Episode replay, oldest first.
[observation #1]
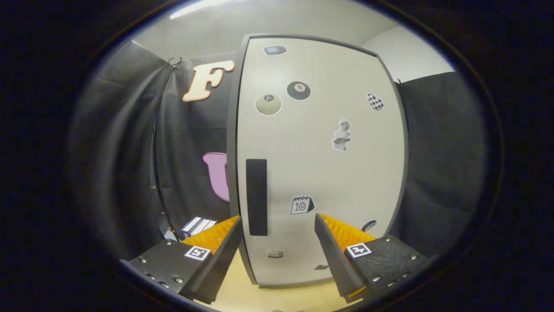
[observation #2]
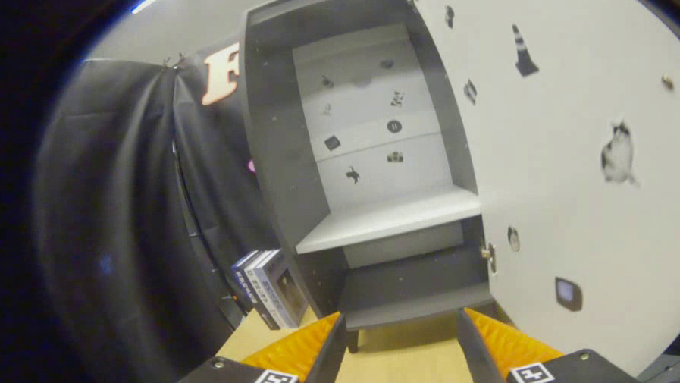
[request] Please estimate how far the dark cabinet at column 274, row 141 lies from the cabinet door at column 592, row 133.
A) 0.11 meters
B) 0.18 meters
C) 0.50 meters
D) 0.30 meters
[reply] C
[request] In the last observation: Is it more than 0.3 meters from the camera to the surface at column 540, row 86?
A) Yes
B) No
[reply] B
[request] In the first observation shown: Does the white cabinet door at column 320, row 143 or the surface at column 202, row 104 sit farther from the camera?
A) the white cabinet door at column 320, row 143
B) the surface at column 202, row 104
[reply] B
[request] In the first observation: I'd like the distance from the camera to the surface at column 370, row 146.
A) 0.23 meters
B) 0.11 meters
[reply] A
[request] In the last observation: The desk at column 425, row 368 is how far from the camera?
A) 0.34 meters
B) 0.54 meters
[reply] A
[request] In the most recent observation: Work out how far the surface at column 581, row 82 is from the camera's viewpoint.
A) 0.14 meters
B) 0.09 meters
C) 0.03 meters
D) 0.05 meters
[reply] B
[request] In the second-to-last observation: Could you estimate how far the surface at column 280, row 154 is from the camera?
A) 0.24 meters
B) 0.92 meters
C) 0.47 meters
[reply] A
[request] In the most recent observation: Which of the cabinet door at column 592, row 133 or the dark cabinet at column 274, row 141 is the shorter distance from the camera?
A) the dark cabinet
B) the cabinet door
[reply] B
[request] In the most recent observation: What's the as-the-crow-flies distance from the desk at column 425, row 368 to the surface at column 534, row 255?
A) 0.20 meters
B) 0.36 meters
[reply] B
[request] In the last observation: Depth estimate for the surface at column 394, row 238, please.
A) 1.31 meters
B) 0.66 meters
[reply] B
